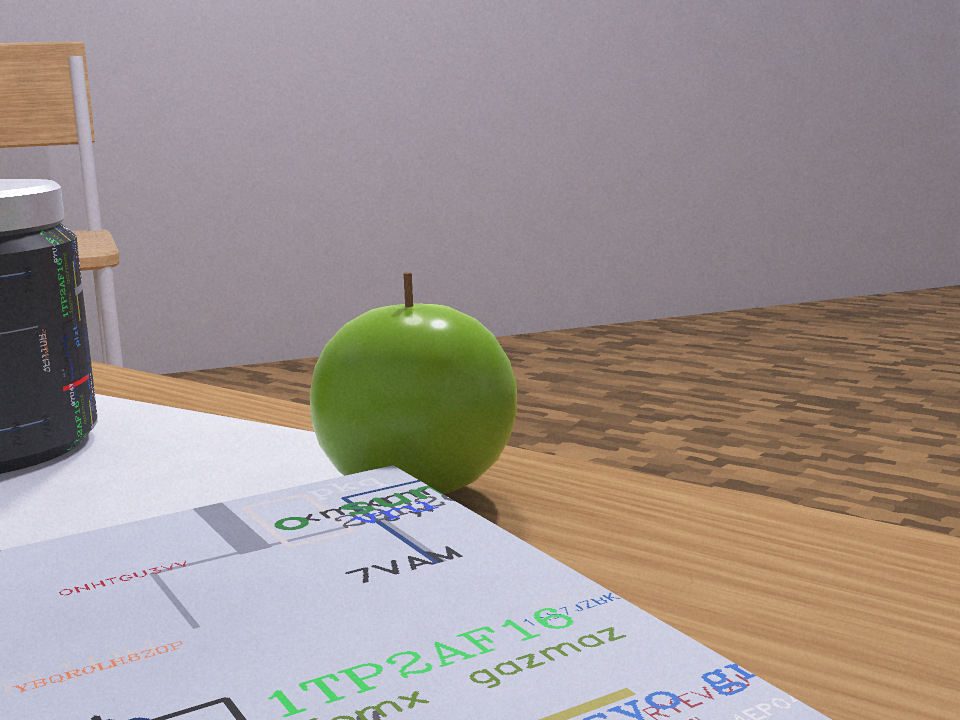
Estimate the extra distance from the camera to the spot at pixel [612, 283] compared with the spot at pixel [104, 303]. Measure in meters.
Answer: 1.41 m.
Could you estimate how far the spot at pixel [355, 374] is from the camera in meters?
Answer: 0.33 m.
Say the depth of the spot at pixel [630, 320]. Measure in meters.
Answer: 3.58 m.
